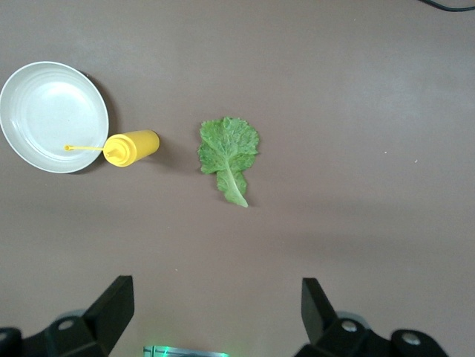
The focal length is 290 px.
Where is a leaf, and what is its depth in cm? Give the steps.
Pixel: (230, 140)
Edges: (222, 191), (232, 118)
Span in the image = √((232 − 222)² + (191 − 118)²) = 74 px
Real span ≈ 13.9 cm
Depth = focal length × real span ÷ span in the image = 290 × 13.9 ÷ 74 = 54.5 cm
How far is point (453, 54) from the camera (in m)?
0.52
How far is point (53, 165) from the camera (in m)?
0.54
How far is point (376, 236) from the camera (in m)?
0.60
